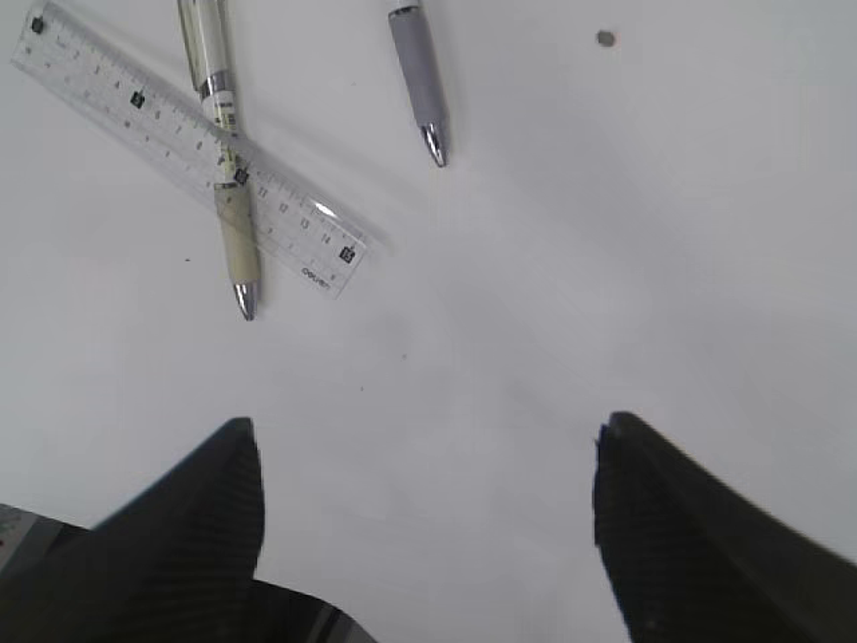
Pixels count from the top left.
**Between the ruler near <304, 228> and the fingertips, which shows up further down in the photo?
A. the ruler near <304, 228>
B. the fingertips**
B

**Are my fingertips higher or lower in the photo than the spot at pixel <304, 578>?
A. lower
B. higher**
B

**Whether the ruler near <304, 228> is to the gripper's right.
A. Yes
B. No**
B

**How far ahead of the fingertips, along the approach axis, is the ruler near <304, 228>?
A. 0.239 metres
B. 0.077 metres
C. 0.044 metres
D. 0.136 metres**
D

